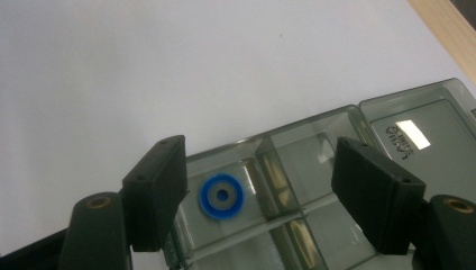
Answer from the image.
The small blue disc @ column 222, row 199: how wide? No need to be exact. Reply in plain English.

Probably around 28 mm.

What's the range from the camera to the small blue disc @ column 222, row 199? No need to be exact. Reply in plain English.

It's about 161 mm away.

